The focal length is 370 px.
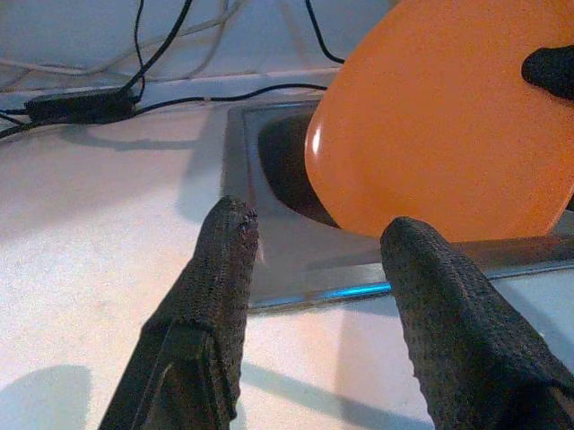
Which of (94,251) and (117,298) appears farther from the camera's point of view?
(94,251)

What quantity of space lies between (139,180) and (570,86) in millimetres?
314

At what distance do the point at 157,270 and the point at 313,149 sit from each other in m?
0.211

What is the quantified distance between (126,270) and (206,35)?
446 millimetres

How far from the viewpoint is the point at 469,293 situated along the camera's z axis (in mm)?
67

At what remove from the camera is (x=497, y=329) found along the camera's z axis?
0.061 metres

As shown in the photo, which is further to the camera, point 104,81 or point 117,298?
point 104,81

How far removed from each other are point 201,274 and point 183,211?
19.7 cm

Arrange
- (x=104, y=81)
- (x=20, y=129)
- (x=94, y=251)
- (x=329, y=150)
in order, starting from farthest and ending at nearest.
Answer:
(x=104, y=81) → (x=20, y=129) → (x=329, y=150) → (x=94, y=251)

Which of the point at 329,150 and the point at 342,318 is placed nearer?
the point at 342,318

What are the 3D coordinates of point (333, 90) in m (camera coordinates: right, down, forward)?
(0.044, -0.132, 0.366)

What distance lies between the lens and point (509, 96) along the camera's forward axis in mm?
232

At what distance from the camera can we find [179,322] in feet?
0.204

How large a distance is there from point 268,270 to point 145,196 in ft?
0.489

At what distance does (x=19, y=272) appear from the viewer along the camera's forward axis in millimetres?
205

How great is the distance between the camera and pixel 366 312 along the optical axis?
16.4cm

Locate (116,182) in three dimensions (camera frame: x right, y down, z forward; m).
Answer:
(-0.154, -0.032, 0.315)

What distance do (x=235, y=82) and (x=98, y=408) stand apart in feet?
1.699

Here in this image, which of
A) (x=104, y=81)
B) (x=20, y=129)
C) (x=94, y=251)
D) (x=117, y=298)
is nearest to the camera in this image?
(x=117, y=298)

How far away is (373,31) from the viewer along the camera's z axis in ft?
1.105

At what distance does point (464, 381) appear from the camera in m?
0.062

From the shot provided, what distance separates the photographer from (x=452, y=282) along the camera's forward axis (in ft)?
0.230

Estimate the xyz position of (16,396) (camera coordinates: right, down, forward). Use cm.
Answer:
(-10.8, 7.0, 14.0)
